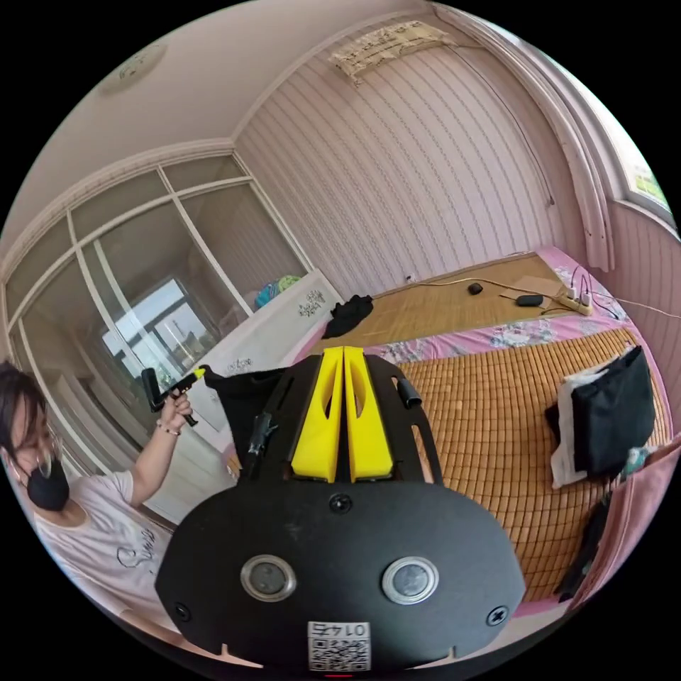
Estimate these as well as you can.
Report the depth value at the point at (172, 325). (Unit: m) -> 1.23 m
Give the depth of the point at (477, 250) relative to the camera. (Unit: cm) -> 132 cm
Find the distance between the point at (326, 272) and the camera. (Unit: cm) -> 221 cm
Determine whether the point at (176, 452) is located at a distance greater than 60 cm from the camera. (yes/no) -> yes
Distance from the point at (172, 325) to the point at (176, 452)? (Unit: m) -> 0.98 m
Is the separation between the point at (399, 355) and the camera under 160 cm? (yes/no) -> yes
